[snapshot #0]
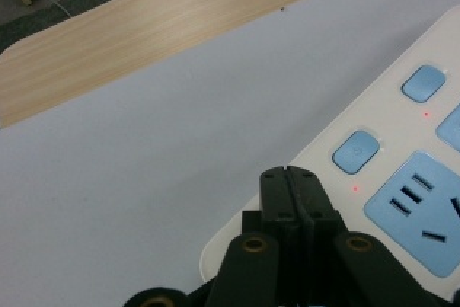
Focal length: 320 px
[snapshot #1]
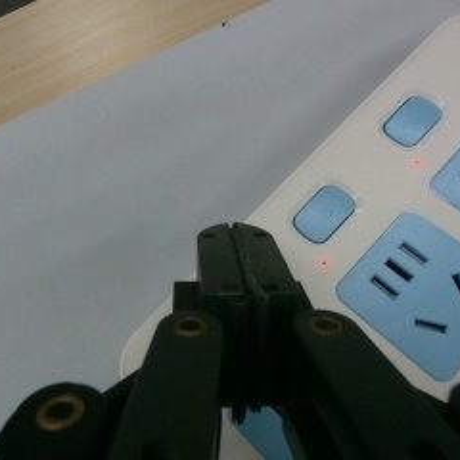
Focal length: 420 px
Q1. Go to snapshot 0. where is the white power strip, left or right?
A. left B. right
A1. B. right

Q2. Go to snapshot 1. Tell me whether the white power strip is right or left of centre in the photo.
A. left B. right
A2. B. right

